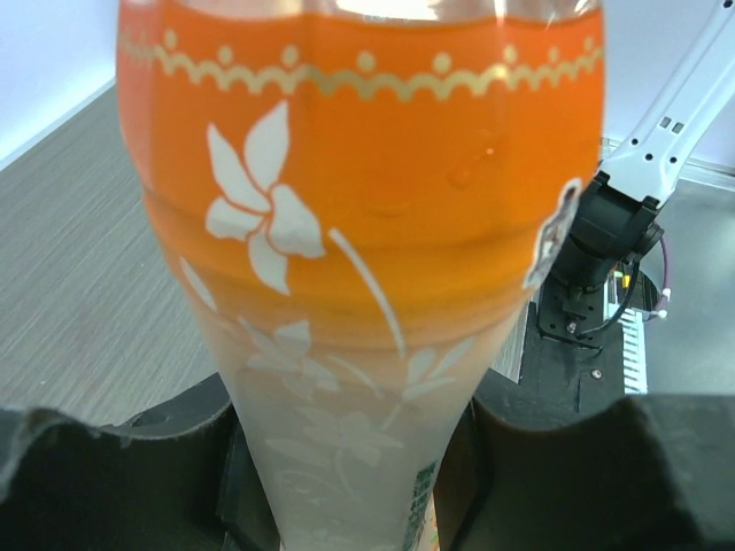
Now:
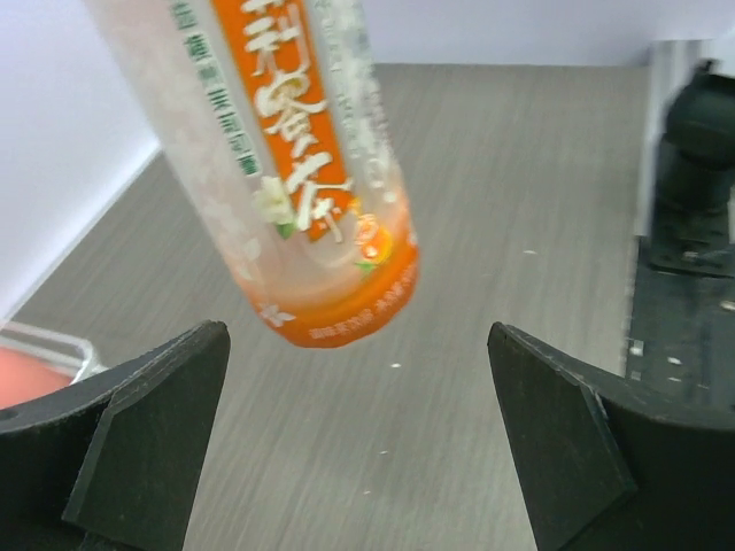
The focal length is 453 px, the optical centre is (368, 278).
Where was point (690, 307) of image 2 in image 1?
[567, 372]
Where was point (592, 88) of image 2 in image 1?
hidden
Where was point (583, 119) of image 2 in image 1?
hidden
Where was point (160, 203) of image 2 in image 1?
[46, 193]
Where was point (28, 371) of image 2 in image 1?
out of view
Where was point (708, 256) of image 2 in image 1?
[584, 330]
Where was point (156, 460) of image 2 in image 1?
on the gripper
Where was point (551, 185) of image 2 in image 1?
hidden
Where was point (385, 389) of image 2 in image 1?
hidden
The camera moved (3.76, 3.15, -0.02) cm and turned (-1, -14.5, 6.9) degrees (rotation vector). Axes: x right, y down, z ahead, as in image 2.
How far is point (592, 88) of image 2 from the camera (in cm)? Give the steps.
Same point in image 1: hidden, so can't triangulate
Depth ≈ 61.0 cm
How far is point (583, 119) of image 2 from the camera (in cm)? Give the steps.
Same point in image 1: hidden, so can't triangulate
Depth ≈ 57.6 cm
